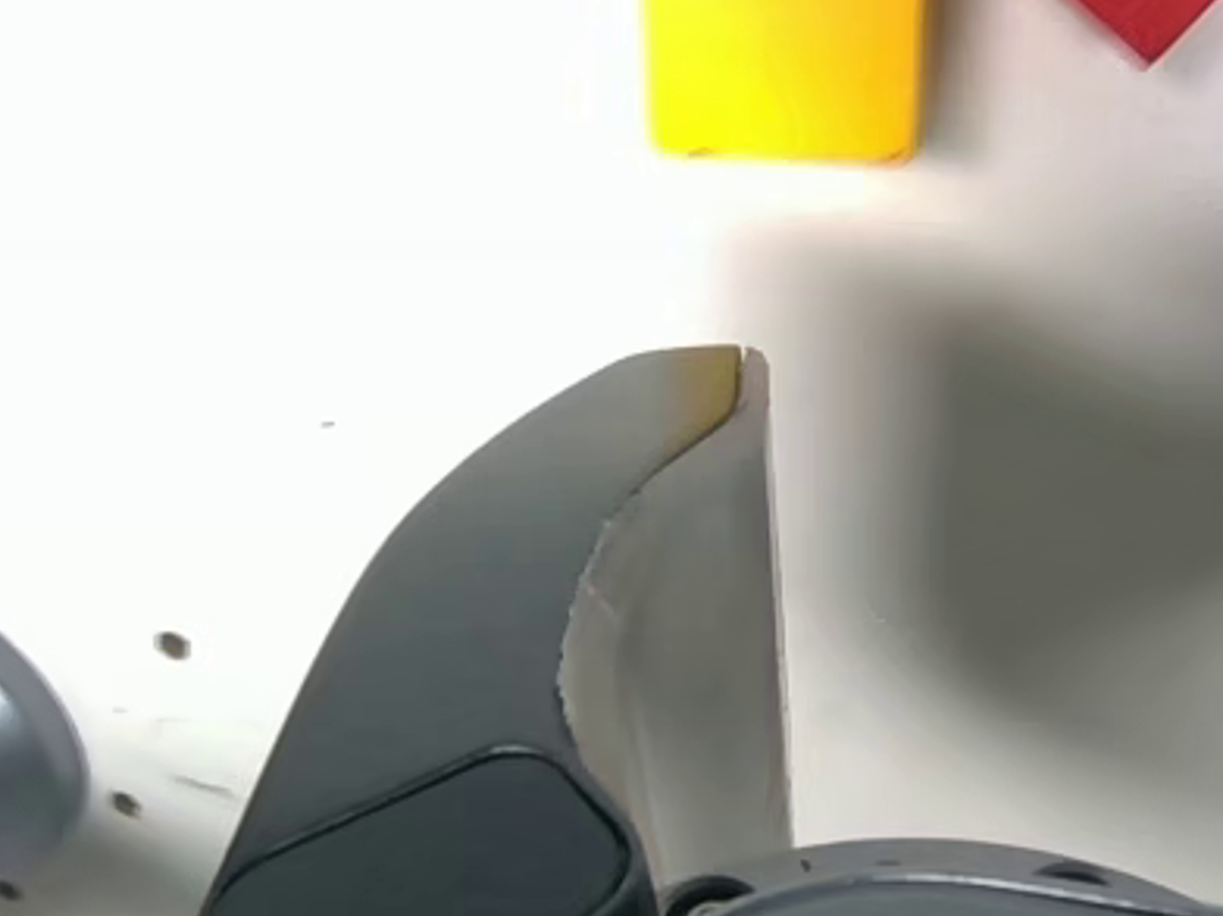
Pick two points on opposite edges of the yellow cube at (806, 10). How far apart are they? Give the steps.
Actual span: about 3.9 cm
Opposite edges: (649, 10), (924, 10)
Span in pixels = 924 - 649 = 275 px
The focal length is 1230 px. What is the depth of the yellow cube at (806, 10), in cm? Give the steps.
Depth = focal length * actual span / span in pixels = 1230 * 3.9 / 275 = 17.4 cm
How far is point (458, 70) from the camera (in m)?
0.226
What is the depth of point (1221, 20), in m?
0.198
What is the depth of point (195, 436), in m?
0.278
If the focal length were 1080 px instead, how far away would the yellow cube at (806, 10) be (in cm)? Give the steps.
Depth = focal length * actual span / span in pixels = 1080 * 3.9 / 275 = 15.3 cm
